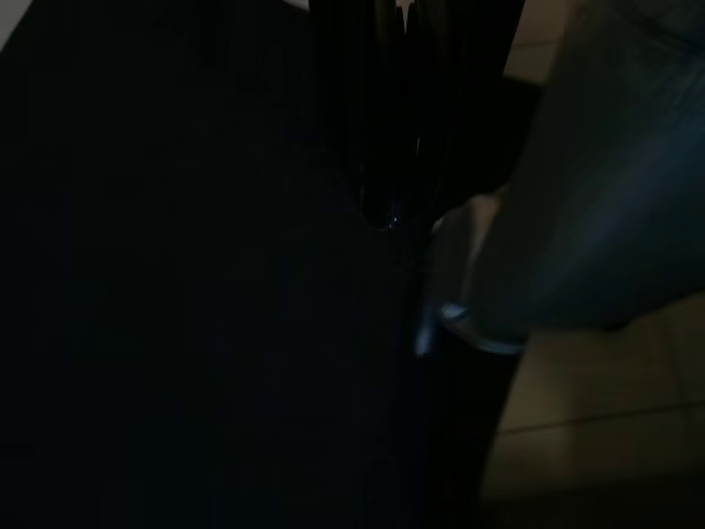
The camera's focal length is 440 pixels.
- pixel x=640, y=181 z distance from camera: 136 mm
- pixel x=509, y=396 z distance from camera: 593 mm
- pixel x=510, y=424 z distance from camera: 589 mm
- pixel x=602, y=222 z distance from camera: 137 mm
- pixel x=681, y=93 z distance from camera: 139 mm
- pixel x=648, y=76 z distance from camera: 144 mm
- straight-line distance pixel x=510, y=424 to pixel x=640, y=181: 527 mm
